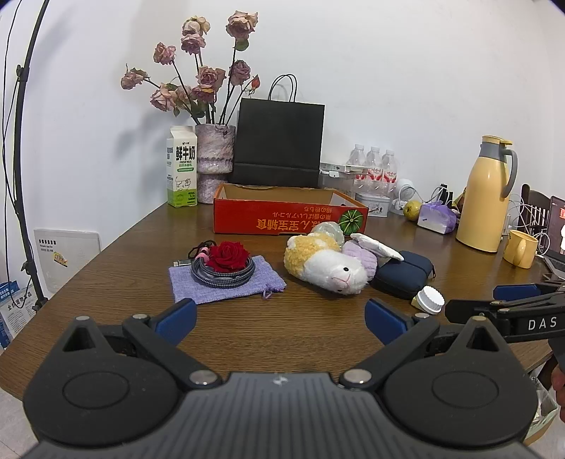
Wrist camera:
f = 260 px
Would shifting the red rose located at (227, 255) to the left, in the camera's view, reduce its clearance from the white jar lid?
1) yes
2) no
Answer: 2
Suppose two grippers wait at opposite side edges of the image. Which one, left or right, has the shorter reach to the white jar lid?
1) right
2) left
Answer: 1
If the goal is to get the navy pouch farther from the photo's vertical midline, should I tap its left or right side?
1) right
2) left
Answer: 2
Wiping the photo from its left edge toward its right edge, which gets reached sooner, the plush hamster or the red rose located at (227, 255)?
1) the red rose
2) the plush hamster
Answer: 1
